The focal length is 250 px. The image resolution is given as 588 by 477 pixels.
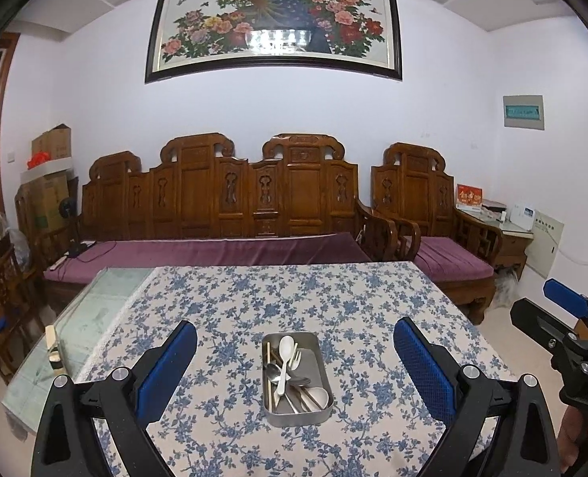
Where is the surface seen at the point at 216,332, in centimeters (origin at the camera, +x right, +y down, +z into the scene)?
(-20.2, 24.2, 58.0)

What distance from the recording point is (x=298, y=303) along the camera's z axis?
712 mm

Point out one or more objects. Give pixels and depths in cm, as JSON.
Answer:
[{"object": "white spoon", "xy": [286, 349], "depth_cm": 49.2}, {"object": "armchair", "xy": [428, 220], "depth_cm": 159.9}, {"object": "carved wooden sofa", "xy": [223, 205], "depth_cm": 151.4}, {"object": "floral tablecloth", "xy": [236, 300], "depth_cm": 71.8}, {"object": "table", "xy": [96, 313], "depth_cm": 58.5}, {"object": "metal tray", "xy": [320, 414], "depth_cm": 33.6}]

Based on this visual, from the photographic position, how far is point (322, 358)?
18.26 inches

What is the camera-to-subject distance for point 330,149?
151.8cm

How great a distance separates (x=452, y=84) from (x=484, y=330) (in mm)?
1852

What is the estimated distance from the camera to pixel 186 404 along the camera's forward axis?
0.37m

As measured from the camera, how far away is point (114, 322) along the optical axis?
1.825 feet

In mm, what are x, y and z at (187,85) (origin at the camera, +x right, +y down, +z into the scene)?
(-716, -1053, 1315)

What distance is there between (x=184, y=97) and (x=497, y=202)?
267.8cm

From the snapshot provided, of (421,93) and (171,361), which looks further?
(421,93)

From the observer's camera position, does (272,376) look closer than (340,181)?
Yes

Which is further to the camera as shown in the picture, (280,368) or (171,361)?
(280,368)

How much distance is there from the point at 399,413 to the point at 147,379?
481 mm

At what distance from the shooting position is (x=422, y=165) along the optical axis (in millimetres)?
1547

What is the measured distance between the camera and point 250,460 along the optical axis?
27.4cm

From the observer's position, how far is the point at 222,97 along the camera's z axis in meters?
1.37

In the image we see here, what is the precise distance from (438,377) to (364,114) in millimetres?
1708
